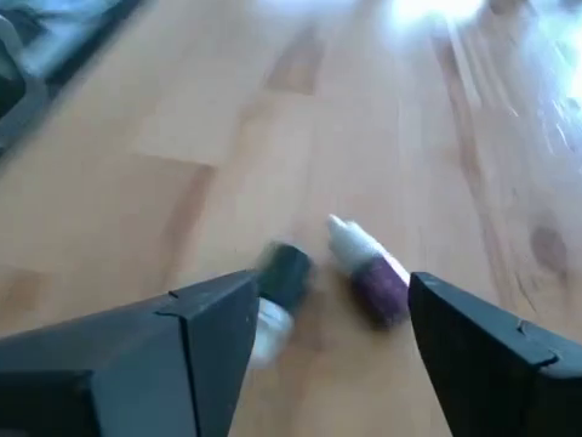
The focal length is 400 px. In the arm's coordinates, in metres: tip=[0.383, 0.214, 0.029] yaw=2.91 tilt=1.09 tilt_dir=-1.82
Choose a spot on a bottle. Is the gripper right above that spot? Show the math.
Bottle: pixel (380, 277)
Spot straight below the gripper: (326, 347)
Gap right in the picture ≈ 0.018 m
Gap up in the picture ≈ 0.020 m
Picture right, in the arm's axes = (cos(yaw), sin(yaw)) = (cos(2.91), sin(2.91)) = (-0.973, 0.230)
Picture up, in the arm's axes = (-sin(yaw), cos(yaw)) = (-0.230, -0.973)
Move = gap right · picture right + gap up · picture up = 0.018 · (-0.973, 0.230) + 0.020 · (-0.230, -0.973) = (-0.022, -0.015) m
Goal = tip + move = (0.383, 0.214) + (-0.022, -0.015) = (0.361, 0.199) m
Length of the move = √((-0.022)² + (-0.015)²) = 0.027 m
Lined up (within 0.02 m)? 0.027 ≥ 0.02, so no
